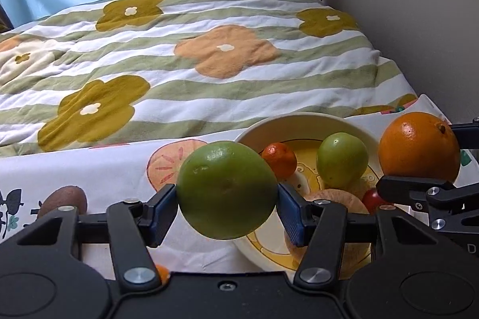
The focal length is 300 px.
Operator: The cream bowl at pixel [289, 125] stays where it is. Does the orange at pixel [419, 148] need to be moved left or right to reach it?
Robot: Left
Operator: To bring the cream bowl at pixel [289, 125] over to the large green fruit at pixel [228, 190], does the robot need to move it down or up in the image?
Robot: Down
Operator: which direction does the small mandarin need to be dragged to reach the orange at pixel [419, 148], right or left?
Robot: Right
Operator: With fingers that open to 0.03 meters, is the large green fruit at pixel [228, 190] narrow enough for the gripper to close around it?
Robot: No
